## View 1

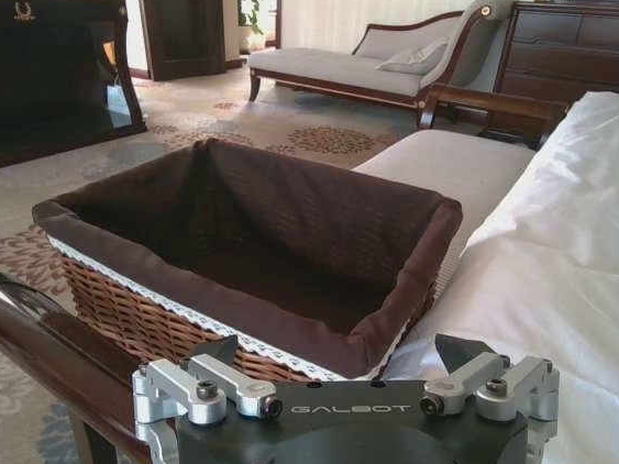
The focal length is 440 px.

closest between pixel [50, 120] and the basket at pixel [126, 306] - The basket at pixel [126, 306].
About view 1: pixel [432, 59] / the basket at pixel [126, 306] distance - 274 cm.
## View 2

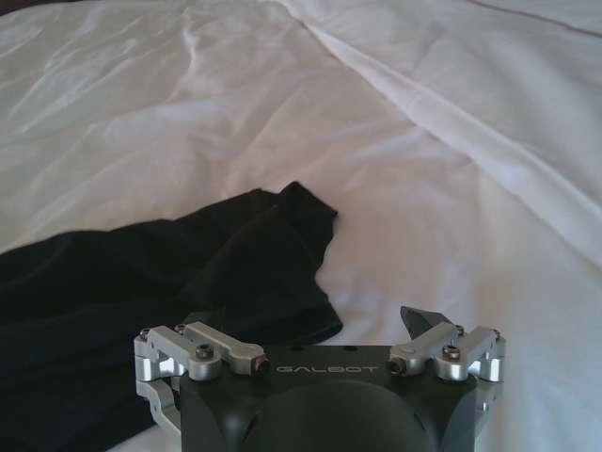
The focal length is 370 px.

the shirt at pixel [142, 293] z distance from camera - 26 cm.
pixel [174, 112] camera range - 48 cm.
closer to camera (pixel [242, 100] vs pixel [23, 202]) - Pixel [23, 202].
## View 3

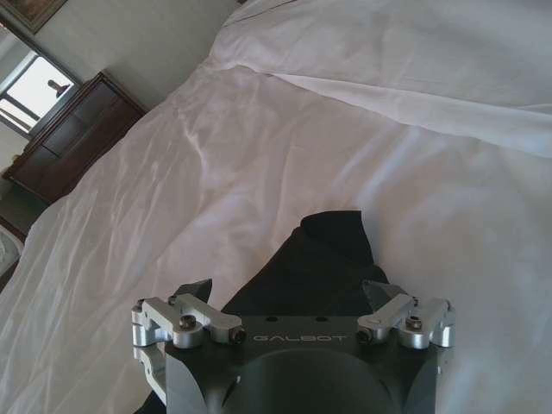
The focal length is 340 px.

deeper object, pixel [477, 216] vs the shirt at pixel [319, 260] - The shirt at pixel [319, 260].
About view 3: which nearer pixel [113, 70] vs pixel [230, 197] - Pixel [230, 197].
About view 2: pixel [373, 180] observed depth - 34 cm.
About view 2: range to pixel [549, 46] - 37 cm.
